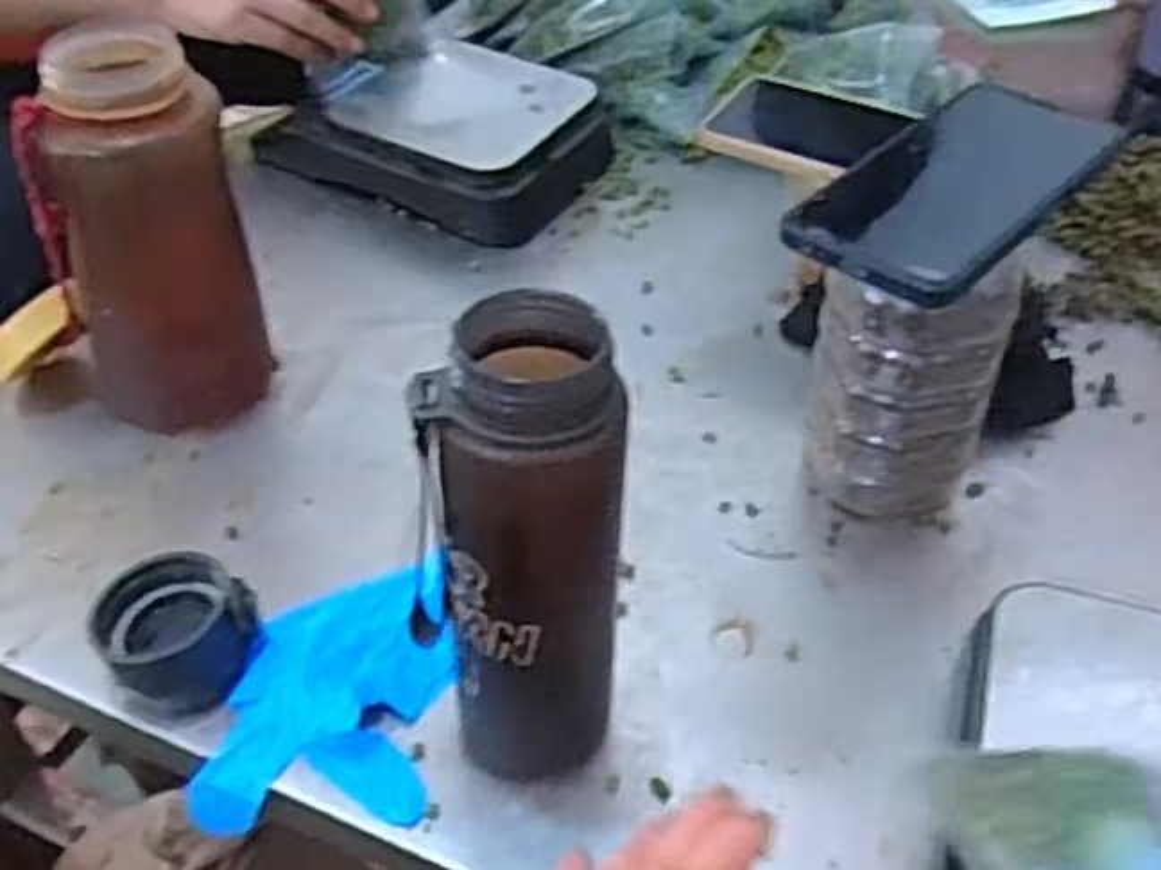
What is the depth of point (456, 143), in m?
0.795
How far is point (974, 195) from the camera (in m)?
0.493
